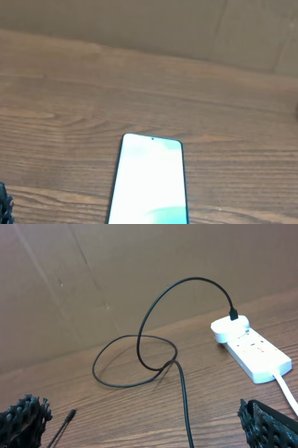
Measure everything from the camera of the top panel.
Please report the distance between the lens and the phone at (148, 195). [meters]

Close to 0.301 meters.

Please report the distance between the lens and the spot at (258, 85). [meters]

Close to 0.573 meters.

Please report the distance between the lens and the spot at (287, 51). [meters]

Close to 0.615 meters.

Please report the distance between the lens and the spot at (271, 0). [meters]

Close to 0.560 meters.

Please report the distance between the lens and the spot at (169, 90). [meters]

Close to 0.497 meters.

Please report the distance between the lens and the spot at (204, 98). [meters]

Close to 0.496 meters.

